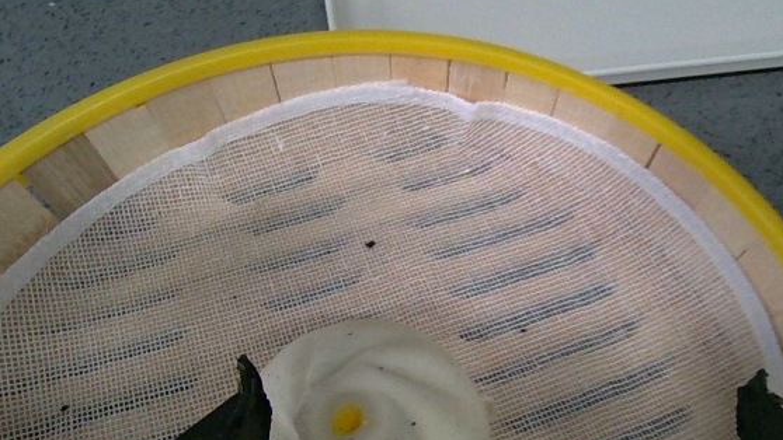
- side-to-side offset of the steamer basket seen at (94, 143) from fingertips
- left by 10.0 centimeters
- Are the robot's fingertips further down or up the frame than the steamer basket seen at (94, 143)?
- down
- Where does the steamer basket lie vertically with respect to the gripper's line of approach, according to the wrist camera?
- up by 2.9 centimeters
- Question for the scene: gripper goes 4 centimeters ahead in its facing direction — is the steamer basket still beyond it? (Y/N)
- Y
